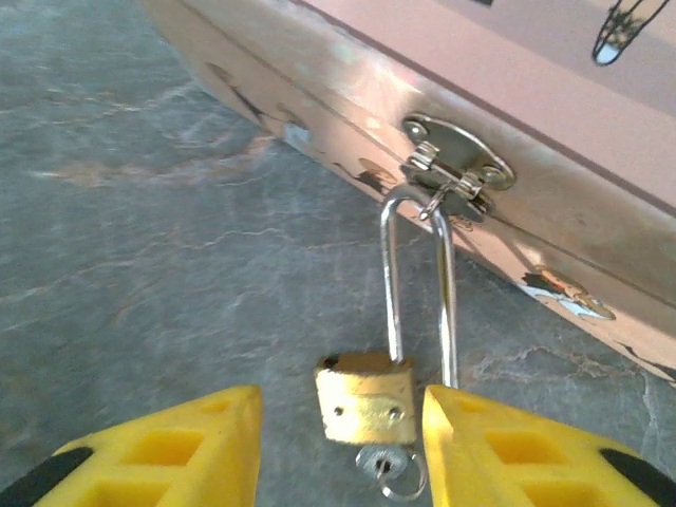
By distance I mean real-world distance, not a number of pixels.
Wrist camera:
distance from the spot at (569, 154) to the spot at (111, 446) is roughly 8.5 cm
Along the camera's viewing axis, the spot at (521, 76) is 6.5 cm out.
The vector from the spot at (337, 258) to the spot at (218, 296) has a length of 4.6 cm.
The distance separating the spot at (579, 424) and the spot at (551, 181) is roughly 10.3 cm.
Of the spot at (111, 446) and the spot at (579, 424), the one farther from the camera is the spot at (579, 424).
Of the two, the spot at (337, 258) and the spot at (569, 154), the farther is the spot at (337, 258).
